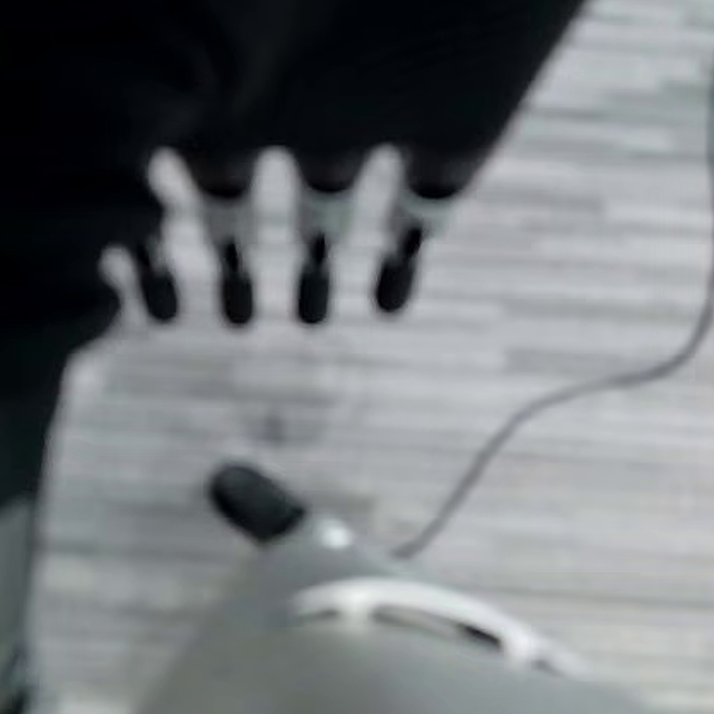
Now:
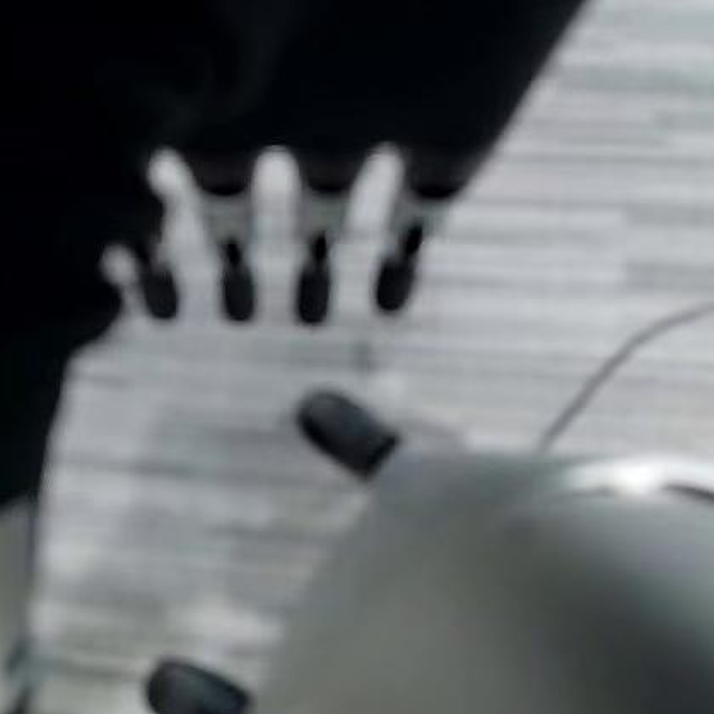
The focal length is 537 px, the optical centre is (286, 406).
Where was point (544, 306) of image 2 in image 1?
[438, 386]
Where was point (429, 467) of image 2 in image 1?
[299, 540]
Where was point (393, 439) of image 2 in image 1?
[300, 511]
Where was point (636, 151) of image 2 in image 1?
[510, 253]
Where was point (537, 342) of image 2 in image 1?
[433, 418]
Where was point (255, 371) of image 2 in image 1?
[168, 445]
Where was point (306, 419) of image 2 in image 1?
[218, 493]
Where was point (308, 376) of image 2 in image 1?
[221, 450]
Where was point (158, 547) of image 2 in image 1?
[57, 633]
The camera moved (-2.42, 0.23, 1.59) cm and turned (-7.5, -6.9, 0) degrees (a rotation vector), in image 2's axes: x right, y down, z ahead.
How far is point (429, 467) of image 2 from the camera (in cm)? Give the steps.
In image 1: (299, 540)
Lens distortion: small
Corrected for the turn = (299, 540) rotated by (7.5, 6.9, 0) degrees = (363, 468)
Parallax in x = 363 - 429 = -66 px
Pixels from centre = 363 - 286 = 77 px
Depth = (focal length * move right - pixels from centre * move ahead) / parallax = (537 * (-2.42) - 77 * 1.59) / (-66) = (-1299.54 - 122.43) / (-66) = -1421.97 / (-66) = 21.5 cm
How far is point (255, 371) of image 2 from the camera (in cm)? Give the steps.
In image 1: (168, 445)
Lens distortion: small
Corrected for the turn = (168, 445) rotated by (7.5, 6.9, 0) degrees = (235, 374)
Parallax in x = 235 - 255 = -20 px
Pixels from centre = 235 - 286 = -51 px
Depth = (focal length * move right - pixels from centre * move ahead) / parallax = (537 * (-2.42) - (-51) * 1.59) / (-20) = (-1299.54 - (-81.09)) / (-20) = -1218.45 / (-20) = 60.9 cm
